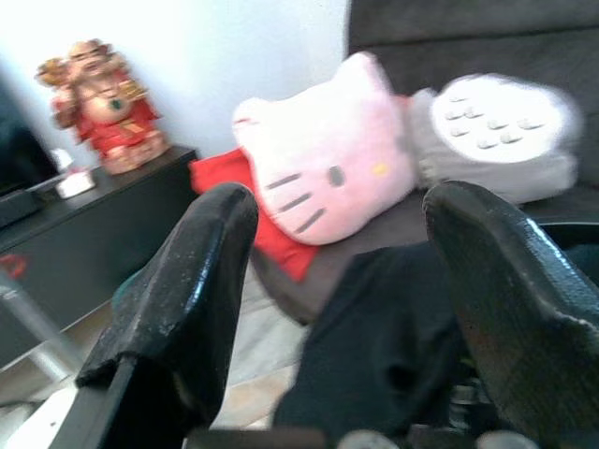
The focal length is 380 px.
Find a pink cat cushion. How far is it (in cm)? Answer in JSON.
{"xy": [331, 166], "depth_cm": 74.6}
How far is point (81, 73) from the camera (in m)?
1.229
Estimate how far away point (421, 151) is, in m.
0.790
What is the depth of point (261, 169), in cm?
75.9
